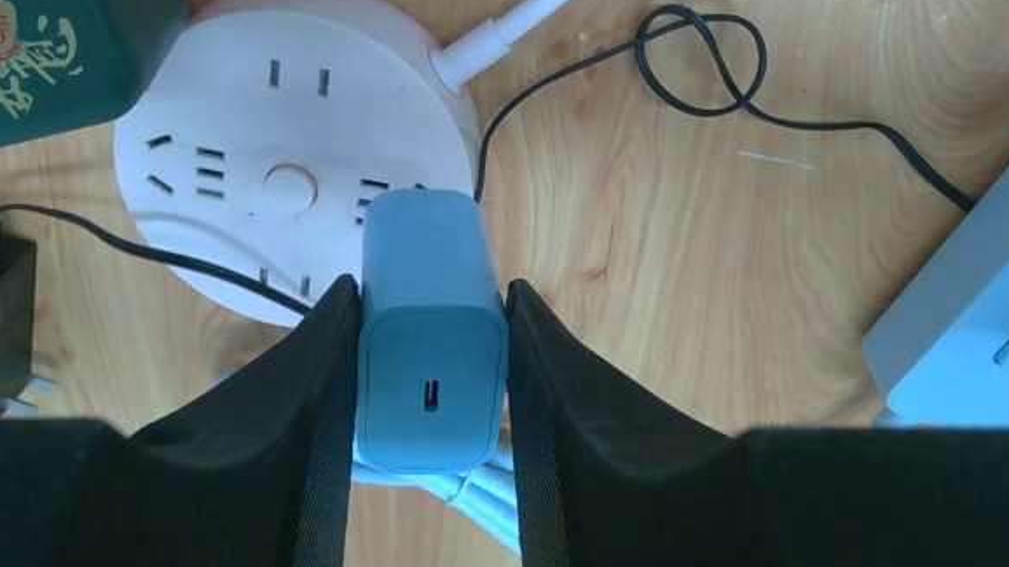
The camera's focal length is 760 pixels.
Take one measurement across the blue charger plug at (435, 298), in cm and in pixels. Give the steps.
True size ≈ 5.6 cm
Endpoints: (429, 471), (439, 190)
Size in pixels = √((439 - 429)² + (471 - 190)²) = 281 px
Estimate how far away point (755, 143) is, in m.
0.219
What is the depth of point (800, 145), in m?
0.218
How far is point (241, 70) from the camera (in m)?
0.190
